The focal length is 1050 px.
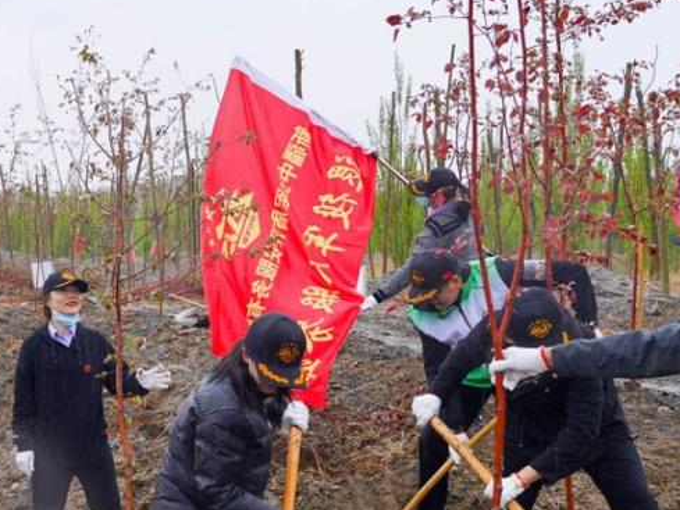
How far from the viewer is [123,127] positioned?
4645mm

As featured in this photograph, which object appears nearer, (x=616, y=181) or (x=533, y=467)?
(x=533, y=467)

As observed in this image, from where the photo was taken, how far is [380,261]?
20.2 m

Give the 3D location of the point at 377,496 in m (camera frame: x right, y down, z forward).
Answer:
(0.23, 1.51, 6.51)

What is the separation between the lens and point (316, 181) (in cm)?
617

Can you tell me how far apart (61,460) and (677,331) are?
322cm

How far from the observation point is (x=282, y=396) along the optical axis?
12.7ft

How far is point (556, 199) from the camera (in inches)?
247

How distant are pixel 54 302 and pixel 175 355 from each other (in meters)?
5.48

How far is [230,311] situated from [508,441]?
202cm

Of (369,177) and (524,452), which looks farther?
(369,177)

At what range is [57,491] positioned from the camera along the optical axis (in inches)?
205

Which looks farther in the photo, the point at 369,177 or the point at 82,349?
the point at 369,177

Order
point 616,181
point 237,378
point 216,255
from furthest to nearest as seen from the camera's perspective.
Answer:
1. point 616,181
2. point 216,255
3. point 237,378

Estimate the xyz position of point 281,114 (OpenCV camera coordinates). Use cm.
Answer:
(-35, -79, 607)

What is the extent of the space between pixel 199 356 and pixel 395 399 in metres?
2.77

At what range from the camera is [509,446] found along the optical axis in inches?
179

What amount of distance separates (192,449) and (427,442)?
227cm

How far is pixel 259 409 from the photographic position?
371 centimetres

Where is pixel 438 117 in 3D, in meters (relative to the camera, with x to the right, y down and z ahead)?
(1.01, -1.45, 11.76)

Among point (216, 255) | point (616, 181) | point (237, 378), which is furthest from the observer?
point (616, 181)

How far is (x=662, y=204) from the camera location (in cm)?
480

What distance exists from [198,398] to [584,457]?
155 cm
